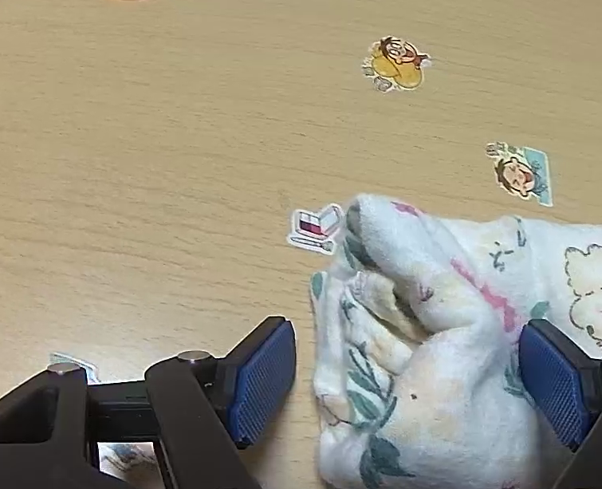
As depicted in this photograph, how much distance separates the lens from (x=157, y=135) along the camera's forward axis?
206 millimetres

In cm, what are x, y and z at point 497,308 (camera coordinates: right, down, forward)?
(4.7, 1.6, 14.1)

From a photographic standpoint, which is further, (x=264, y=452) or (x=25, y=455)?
(x=264, y=452)

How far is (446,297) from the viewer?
0.439 feet

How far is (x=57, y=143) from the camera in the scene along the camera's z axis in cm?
19.7

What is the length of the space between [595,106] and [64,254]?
23.6 centimetres

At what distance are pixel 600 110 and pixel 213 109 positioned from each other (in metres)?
0.178

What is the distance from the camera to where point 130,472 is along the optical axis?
0.141m

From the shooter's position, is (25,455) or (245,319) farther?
(245,319)

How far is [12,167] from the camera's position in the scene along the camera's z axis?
0.189 meters

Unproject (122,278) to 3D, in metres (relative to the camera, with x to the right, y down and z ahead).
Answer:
(-0.054, 0.011, 0.177)

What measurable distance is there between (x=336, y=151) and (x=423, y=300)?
0.093m

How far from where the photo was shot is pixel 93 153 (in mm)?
197

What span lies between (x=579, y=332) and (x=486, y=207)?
0.264 ft

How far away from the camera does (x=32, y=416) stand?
8.7 cm

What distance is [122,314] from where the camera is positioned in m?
0.171

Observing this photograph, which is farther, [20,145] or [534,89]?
[534,89]

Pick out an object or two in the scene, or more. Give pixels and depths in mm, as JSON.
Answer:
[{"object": "wooden table", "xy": [99, 157], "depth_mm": 197}]
